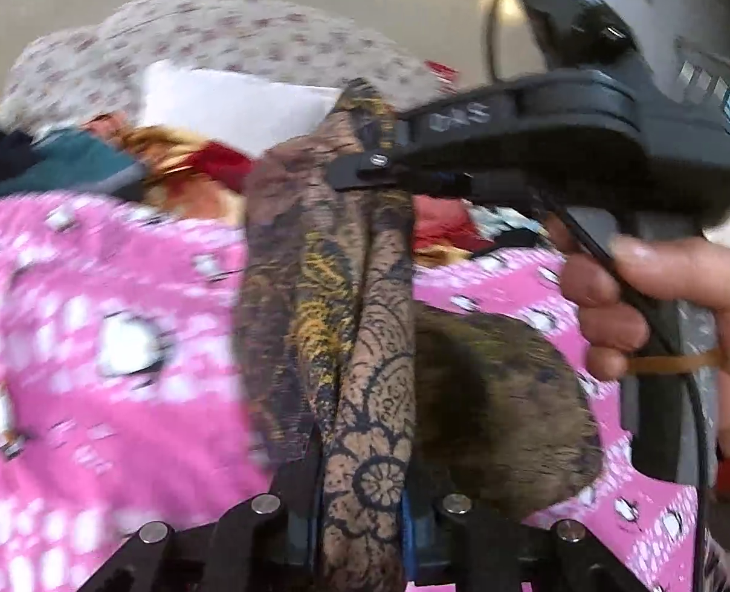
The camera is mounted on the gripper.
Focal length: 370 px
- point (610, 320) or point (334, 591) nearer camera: point (334, 591)
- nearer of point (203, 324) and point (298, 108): point (203, 324)
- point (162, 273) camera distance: 34.9 centimetres
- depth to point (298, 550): 6.4 centimetres
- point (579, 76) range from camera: 7.8 centimetres
